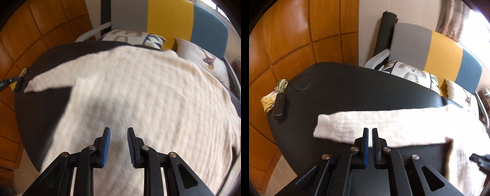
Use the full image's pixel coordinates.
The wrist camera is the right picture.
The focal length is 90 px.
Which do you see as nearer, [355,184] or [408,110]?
[355,184]

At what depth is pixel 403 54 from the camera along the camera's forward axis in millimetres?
772

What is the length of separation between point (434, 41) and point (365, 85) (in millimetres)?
825

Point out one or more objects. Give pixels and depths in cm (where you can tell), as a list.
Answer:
- black remote [280, 105]
- sleeve [369, 124]: 24.4 cm
- flowered cloth [268, 101]
- black table [342, 90]: 33.9 cm

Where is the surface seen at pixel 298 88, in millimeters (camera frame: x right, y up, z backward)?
(-349, 83, -349)

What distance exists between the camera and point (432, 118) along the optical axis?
24.8 centimetres

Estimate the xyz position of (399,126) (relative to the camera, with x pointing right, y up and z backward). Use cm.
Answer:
(8.2, -5.8, -23.5)

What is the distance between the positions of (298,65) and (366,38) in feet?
3.213

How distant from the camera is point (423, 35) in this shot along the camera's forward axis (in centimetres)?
56.8

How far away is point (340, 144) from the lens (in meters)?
0.204

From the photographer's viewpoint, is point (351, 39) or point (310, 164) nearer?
point (310, 164)

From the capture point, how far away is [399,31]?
0.659m

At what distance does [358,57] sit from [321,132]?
4.552 ft

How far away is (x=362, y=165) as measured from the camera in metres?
0.062

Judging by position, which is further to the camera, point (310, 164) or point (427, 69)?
point (427, 69)

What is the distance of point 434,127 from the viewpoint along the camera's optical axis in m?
0.225

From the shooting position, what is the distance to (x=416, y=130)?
8.85 inches

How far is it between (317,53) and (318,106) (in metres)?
0.672
